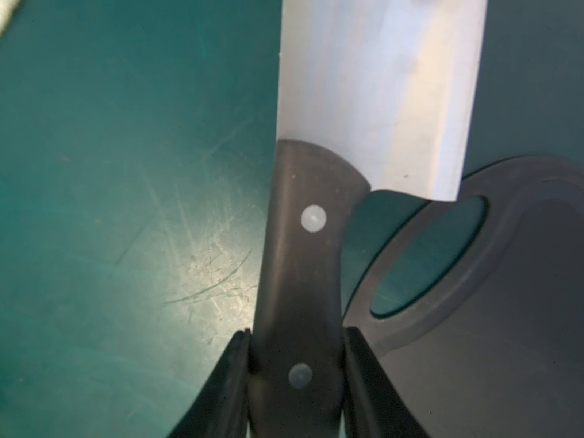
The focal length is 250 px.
- Give me the depth of the green desk at (88, 189). I need it in inches. A rough figure will do. Leave out the unit.
= 6
- Please report the distance between the lens and the cutting board at (544, 303). I need it in inches. A rough figure will do. Leave out the unit.
= 6
- How far does the camera sit from the surface at (317, 240) (inches)? A rough figure will do. Leave out the unit.
= 3
